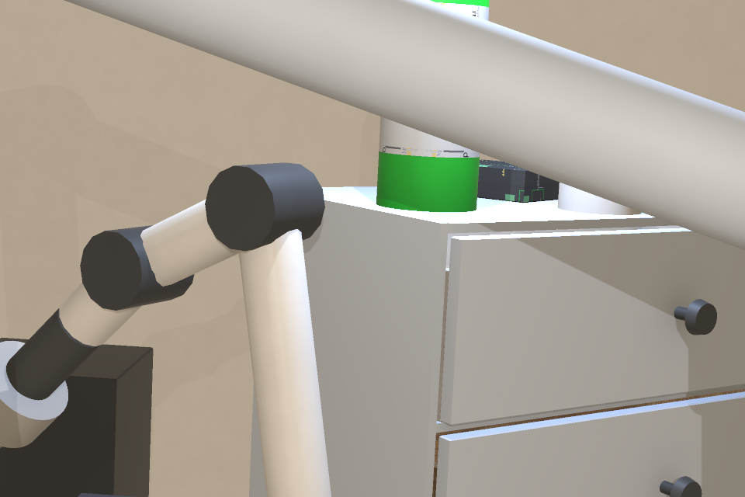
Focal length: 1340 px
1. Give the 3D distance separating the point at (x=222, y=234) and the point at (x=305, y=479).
7 inches
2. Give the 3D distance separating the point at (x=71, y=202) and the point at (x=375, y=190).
111 inches
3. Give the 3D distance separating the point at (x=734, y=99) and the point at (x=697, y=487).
128 inches
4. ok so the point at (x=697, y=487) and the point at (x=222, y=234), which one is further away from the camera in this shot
the point at (x=697, y=487)
